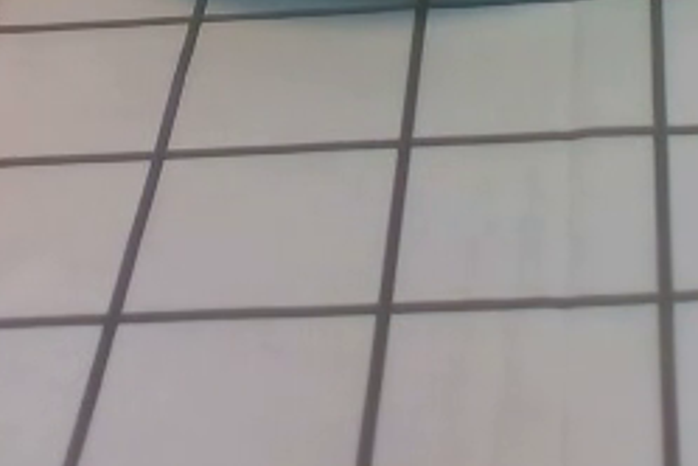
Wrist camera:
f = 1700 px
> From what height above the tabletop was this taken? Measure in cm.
22.4 centimetres
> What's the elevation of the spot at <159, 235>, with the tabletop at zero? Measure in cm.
0.0 centimetres
